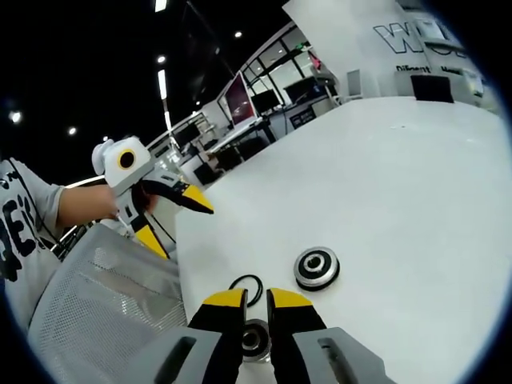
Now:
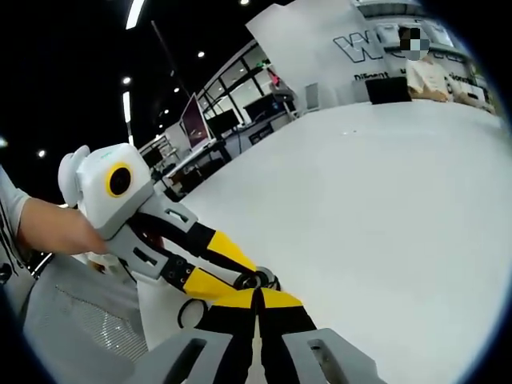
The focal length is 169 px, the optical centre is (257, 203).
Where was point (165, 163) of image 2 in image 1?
[202, 139]
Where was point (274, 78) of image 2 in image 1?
[315, 61]
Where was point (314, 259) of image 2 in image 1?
[367, 248]
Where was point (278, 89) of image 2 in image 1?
[319, 72]
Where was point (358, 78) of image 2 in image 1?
[399, 69]
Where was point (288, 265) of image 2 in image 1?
[344, 251]
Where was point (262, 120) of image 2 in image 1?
[303, 102]
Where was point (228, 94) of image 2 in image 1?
[267, 73]
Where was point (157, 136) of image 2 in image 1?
[193, 113]
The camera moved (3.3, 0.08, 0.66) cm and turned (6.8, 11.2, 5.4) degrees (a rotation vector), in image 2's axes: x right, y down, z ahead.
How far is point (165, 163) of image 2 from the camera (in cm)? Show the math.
Match in image 1: (202, 139)
Lens distortion: too large to triangulate
Depth ≈ 376.0 cm
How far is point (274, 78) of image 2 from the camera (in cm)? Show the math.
Match in image 1: (315, 61)
Lens distortion: too large to triangulate
Depth ≈ 197.4 cm
